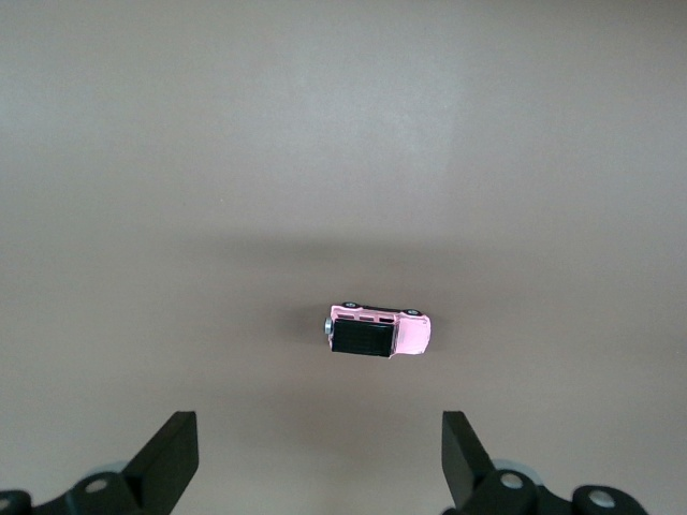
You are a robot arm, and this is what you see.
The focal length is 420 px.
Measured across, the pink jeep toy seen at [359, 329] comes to 55 millimetres.
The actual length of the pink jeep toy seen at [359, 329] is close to 129 millimetres.
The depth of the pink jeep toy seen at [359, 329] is 486 millimetres.
